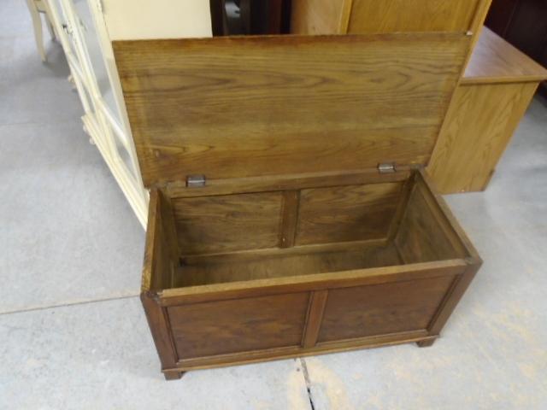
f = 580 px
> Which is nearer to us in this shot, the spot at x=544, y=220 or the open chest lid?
the open chest lid
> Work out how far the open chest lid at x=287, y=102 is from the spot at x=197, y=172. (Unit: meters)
0.34 m
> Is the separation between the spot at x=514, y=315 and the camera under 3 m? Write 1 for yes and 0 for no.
1
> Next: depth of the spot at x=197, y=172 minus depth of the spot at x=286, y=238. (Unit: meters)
-0.28 m
